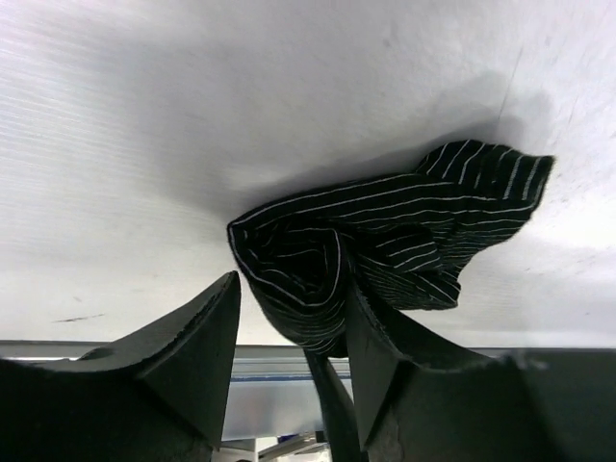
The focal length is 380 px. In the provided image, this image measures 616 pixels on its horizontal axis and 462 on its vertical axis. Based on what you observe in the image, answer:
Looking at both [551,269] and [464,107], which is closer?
[464,107]

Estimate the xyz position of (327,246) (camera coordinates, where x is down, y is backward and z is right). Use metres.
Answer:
(0.004, -0.148, 0.008)

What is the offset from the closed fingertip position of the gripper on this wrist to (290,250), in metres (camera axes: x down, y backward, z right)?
(-0.011, -0.002, -0.001)

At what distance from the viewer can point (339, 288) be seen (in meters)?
0.14

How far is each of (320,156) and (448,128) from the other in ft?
0.15

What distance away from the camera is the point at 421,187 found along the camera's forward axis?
135mm

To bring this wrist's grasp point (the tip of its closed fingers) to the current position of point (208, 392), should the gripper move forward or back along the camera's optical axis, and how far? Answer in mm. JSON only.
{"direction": "back", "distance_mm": 50}

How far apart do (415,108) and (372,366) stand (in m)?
0.08

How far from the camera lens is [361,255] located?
0.15 m

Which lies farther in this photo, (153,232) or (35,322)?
(35,322)

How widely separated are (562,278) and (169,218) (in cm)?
25.7

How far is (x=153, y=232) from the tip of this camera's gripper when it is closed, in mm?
62

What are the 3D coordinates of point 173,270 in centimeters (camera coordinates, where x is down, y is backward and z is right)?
(1.7, -18.6, -6.5)

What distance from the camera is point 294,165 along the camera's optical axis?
0.442 feet

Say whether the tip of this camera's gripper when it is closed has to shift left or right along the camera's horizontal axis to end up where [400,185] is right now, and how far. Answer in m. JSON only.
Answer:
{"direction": "right", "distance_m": 0.039}

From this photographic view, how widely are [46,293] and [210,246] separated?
9.3 centimetres

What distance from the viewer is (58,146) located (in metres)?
0.12

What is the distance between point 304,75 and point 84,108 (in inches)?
2.47

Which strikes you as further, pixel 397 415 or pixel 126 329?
pixel 126 329

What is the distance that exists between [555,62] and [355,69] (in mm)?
61

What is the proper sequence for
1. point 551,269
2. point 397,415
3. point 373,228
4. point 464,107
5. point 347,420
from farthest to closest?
1. point 551,269
2. point 347,420
3. point 373,228
4. point 464,107
5. point 397,415

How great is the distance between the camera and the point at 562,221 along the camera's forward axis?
0.19m

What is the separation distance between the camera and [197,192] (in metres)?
0.14

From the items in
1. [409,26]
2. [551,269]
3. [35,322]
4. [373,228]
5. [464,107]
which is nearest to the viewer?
[409,26]

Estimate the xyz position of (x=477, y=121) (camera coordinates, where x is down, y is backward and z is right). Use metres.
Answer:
(-0.038, -0.127, 0.058)

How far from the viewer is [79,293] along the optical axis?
7.64 inches

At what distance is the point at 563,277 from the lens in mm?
257
